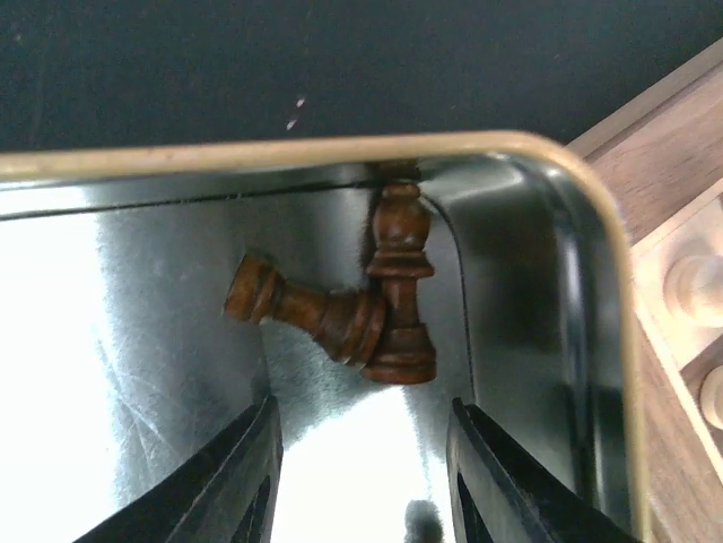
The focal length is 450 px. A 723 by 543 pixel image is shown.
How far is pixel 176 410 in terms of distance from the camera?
0.100 meters

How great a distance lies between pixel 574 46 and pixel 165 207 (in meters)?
0.115

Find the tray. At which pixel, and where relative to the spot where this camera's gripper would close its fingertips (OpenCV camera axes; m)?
(147, 294), offset (-0.048, -0.029, 0.001)

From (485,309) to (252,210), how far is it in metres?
0.058

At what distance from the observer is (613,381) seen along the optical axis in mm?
65

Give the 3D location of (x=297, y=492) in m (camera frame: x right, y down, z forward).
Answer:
(-0.016, 0.053, 0.108)

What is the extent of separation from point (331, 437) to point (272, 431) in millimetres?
25

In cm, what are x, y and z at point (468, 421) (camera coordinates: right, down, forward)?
(1.9, 2.7, 8.1)

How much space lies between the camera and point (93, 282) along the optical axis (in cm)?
9.4

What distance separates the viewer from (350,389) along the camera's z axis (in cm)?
10.9

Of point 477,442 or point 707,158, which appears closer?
point 477,442

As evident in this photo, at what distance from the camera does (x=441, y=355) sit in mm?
113

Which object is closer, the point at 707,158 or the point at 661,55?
the point at 707,158

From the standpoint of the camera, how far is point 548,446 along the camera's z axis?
3.35 inches

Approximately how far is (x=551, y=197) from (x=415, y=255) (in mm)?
35

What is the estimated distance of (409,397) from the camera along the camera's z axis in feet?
0.369

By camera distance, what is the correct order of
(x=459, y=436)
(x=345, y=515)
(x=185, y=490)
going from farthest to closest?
(x=345, y=515), (x=459, y=436), (x=185, y=490)

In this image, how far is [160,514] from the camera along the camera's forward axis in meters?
0.053
